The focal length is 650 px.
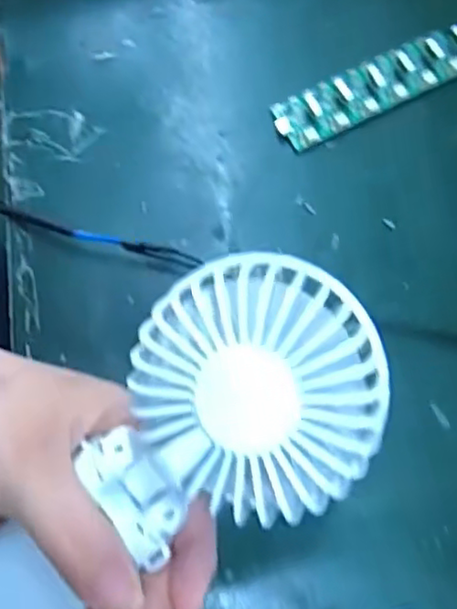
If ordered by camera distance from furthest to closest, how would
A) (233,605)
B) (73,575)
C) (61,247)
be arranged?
(61,247)
(233,605)
(73,575)

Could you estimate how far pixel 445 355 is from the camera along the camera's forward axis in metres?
0.342

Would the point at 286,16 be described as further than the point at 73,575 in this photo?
Yes

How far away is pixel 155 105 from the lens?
360 millimetres

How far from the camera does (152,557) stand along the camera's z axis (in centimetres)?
25.3

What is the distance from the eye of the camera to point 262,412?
21.5 centimetres

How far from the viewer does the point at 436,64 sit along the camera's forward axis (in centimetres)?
36.1

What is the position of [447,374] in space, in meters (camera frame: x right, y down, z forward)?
(0.109, 0.033, 0.339)

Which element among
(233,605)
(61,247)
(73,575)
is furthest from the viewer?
(61,247)

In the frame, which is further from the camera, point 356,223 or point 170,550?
point 356,223

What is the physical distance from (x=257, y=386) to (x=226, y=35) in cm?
24.6

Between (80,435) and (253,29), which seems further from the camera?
(253,29)

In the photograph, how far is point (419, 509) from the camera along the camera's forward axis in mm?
324

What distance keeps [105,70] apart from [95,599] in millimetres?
269

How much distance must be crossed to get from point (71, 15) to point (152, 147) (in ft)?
0.340

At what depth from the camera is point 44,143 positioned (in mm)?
352

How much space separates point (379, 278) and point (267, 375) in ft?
0.504

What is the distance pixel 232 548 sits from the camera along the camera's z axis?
32.6 centimetres

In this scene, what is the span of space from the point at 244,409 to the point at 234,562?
138mm

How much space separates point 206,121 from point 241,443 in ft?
0.675

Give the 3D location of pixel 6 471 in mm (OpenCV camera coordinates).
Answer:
(-76, 55, 230)

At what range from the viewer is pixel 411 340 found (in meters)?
0.342

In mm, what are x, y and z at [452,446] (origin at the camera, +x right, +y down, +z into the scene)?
(106, 65, 329)
